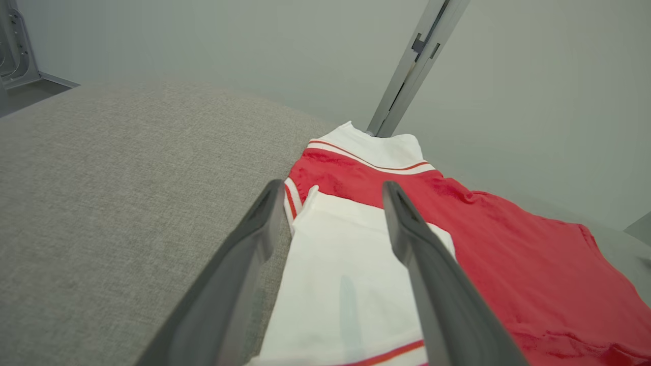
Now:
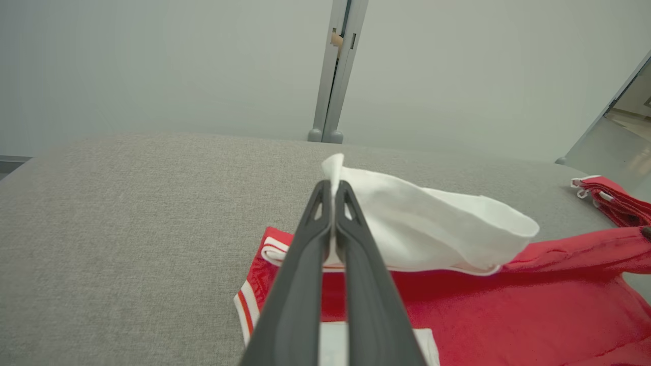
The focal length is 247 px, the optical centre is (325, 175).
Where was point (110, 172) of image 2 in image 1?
[180, 106]
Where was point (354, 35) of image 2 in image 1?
[437, 46]
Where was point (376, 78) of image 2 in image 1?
[448, 95]
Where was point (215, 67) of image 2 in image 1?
[291, 46]
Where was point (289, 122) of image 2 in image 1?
[345, 118]
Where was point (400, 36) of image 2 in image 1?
[485, 57]
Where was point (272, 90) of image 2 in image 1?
[338, 82]
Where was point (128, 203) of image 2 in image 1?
[193, 138]
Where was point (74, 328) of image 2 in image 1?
[110, 246]
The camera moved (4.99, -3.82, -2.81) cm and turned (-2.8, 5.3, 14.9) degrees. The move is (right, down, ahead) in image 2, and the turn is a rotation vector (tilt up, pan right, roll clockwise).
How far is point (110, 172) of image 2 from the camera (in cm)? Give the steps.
Same point in image 1: (180, 106)
Lens distortion: too large to triangulate
Depth ≈ 27.9 cm
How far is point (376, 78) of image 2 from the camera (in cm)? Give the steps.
Same point in image 1: (448, 95)
Lens distortion: small
Corrected for the turn = (448, 95) rotated by (2.8, -5.3, -14.9) degrees = (398, 59)
Disparity in x = 398 − 376 = 22 px
Pixels from centre = 398 − 325 = 73 px
Depth = (focal length × move right − pixels from centre × move ahead) / disparity = (247 × 4.99 − 73 × (-2.81)) / 22 = (1232.53 − (-205.13)) / 22 = 1437.66 / 22 = 65.3 cm
